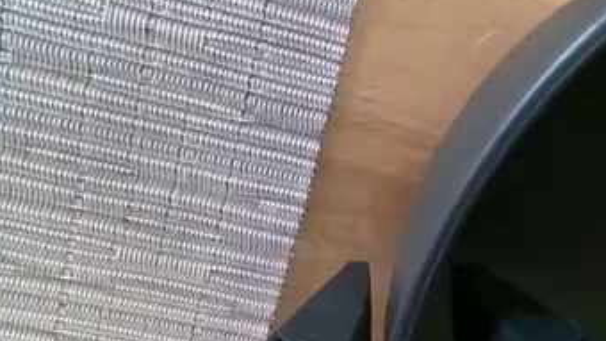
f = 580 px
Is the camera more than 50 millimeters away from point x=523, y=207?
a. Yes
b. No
a
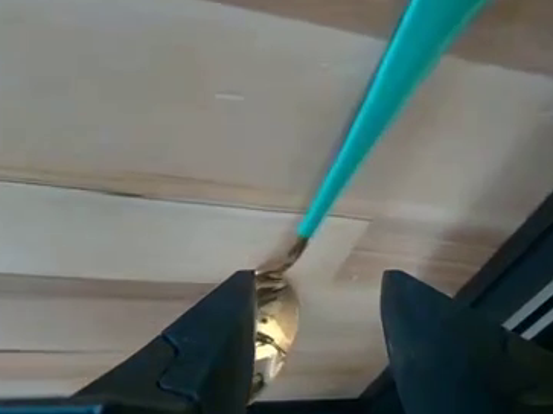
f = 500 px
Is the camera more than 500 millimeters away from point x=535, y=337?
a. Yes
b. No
b
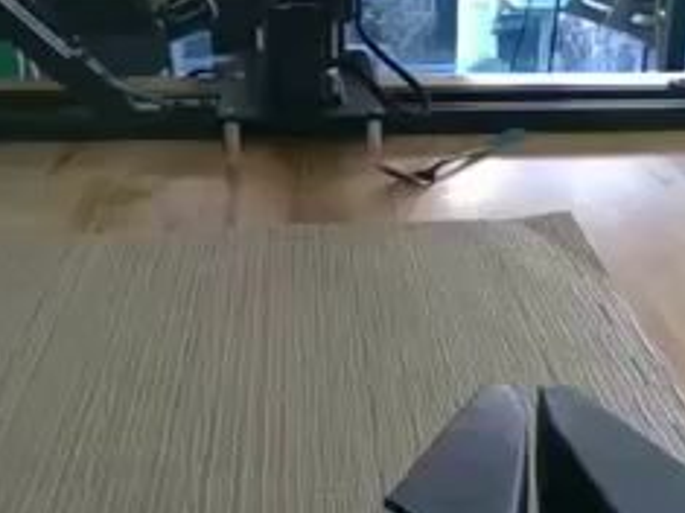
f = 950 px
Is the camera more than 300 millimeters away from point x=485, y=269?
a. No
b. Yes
b
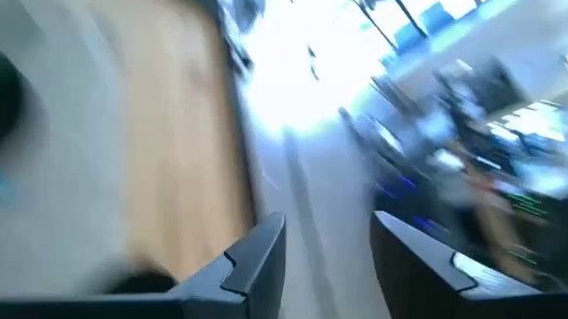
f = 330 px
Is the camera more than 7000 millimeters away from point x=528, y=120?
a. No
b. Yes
a
